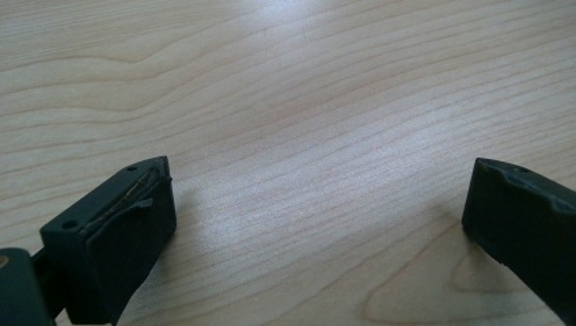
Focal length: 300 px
What's the range from the camera to the table at (304, 88) (cm)? Answer: 11.7 cm
Estimate how far from the lens point (534, 40) is. Give it in cm. Answer: 12.8 cm
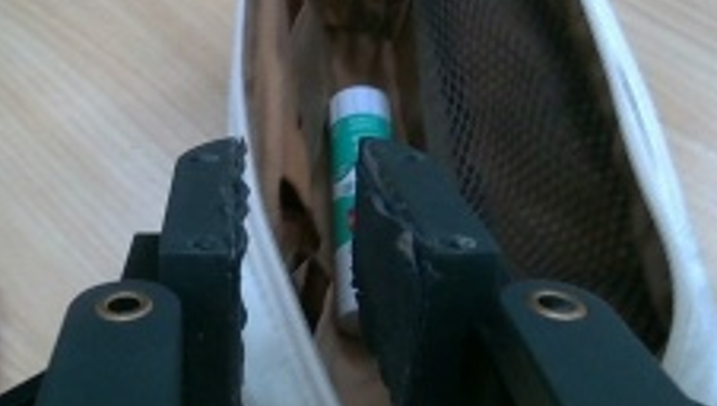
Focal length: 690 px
What's the range from the camera to point (521, 84) (cm)? Answer: 21.9 cm
Estimate how far from the lens point (271, 277) is. Give it in cm. Answer: 13.6 cm
